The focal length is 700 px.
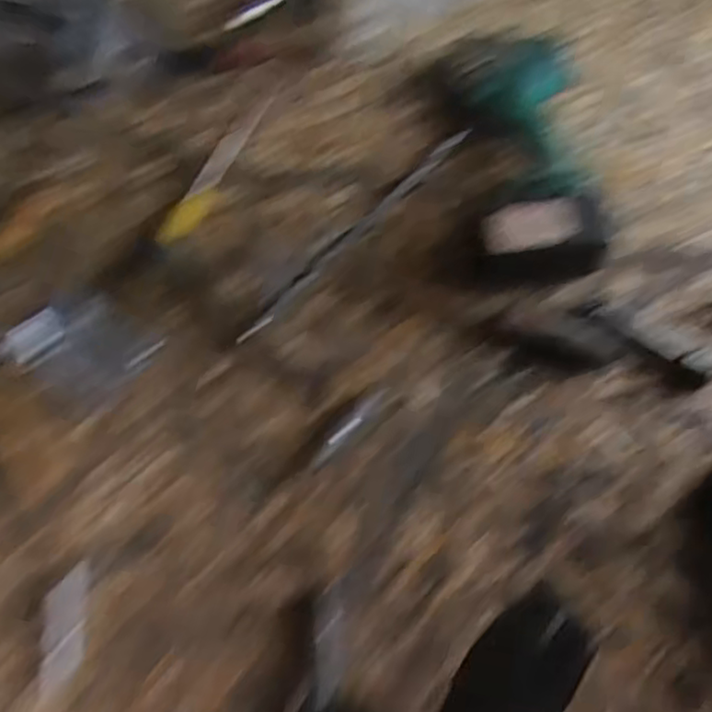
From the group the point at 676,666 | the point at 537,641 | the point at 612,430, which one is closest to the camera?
the point at 537,641

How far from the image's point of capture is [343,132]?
0.702 m

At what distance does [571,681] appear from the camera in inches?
14.84

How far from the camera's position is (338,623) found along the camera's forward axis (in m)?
0.559

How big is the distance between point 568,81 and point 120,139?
46.8cm

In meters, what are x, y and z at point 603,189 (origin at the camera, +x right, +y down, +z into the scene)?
(0.243, -0.164, 0.654)

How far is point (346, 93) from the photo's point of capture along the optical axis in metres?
0.717

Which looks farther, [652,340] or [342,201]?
[342,201]

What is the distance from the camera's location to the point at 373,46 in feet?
2.331

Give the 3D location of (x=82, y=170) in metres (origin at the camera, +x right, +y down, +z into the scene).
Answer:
(-0.269, -0.187, 0.714)

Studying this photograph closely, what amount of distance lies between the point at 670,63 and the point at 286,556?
62.9 centimetres

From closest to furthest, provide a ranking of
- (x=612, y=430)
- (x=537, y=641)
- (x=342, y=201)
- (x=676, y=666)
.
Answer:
(x=537, y=641) < (x=676, y=666) < (x=612, y=430) < (x=342, y=201)

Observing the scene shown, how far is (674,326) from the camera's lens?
610mm

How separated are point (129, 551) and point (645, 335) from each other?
479 mm

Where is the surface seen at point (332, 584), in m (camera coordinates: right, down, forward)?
(-0.016, 0.183, 0.584)

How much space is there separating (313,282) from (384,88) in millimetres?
229

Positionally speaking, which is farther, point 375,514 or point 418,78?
point 418,78

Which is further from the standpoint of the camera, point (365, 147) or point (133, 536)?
point (365, 147)

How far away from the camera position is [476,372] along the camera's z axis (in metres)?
0.620

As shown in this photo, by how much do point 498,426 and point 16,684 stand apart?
430 millimetres

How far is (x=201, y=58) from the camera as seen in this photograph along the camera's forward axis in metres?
0.759

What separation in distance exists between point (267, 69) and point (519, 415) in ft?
1.464

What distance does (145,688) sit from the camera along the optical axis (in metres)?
0.576
